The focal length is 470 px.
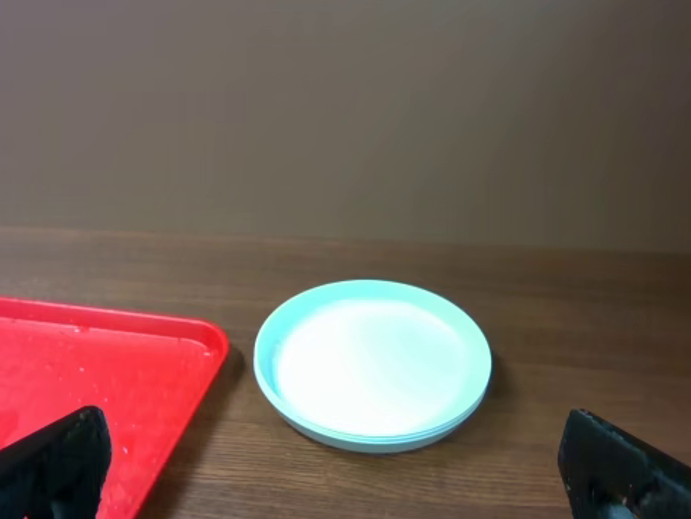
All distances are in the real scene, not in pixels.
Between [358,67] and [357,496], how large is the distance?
435 mm

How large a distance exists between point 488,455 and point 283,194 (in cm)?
39.6

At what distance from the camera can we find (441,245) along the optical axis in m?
0.62

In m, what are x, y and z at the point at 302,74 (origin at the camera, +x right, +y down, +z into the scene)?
(-0.050, -0.211, 0.534)

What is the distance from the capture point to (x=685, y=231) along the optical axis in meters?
0.60

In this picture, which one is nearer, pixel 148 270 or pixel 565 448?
pixel 565 448

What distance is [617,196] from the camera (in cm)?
58.7

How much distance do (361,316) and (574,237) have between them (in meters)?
0.34

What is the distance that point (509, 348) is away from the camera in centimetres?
42.2

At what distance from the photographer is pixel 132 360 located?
385 millimetres

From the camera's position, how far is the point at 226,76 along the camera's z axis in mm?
536

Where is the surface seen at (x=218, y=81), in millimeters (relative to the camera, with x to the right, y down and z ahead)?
(-148, -206, 540)

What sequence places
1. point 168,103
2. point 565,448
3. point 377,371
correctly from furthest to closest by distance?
point 168,103 > point 377,371 > point 565,448

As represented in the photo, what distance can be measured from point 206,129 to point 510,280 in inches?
15.76

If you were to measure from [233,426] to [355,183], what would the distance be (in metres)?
0.35

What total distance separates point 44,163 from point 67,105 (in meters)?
0.09

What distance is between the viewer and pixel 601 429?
0.08m

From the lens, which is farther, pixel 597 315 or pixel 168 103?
pixel 168 103

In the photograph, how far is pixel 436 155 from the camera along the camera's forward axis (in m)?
0.57

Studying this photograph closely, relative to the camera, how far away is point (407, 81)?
534 millimetres

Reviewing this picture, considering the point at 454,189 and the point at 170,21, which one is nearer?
the point at 170,21

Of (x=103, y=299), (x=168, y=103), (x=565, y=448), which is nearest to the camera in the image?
(x=565, y=448)

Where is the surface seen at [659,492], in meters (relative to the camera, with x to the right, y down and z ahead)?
(0.045, 0.033, 0.068)
